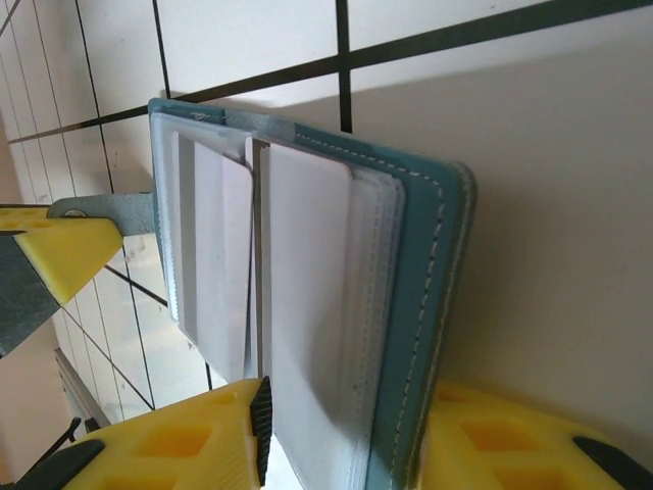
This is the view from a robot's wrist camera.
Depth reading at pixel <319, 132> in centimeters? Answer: 9.4
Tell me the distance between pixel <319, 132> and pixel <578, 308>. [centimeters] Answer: 6.4
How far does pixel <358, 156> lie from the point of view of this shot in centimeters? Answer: 8.3
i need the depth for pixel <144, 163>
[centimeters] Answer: 20.0
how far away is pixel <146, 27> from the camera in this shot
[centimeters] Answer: 16.6
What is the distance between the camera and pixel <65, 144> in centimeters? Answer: 30.8
